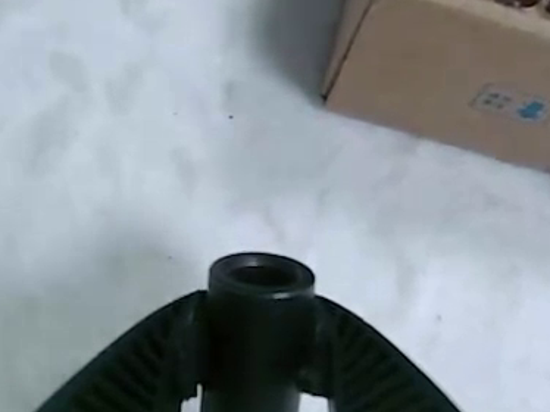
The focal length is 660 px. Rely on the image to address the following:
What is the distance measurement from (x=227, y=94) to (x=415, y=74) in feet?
0.166

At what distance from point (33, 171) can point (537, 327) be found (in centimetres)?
13.1

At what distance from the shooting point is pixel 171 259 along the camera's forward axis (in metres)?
0.159

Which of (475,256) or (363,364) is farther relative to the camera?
(475,256)

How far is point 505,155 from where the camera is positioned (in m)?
0.176

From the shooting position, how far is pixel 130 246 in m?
0.159

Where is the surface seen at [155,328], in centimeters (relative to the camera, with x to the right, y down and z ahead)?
(-2.1, 2.1, 11.5)

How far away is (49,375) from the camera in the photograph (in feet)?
0.481

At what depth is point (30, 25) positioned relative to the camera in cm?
17.5

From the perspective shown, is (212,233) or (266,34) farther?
(266,34)

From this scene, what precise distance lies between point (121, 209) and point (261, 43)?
0.195ft

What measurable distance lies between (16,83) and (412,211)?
0.105 m

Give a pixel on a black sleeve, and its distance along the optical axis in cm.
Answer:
(256, 365), 11.6 cm

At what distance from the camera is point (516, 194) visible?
178 mm

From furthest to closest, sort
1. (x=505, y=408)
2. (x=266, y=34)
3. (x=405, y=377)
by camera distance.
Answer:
(x=266, y=34), (x=505, y=408), (x=405, y=377)

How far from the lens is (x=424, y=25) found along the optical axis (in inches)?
5.41

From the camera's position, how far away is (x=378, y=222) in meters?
0.170

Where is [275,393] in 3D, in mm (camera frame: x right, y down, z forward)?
(0, 34, 119)
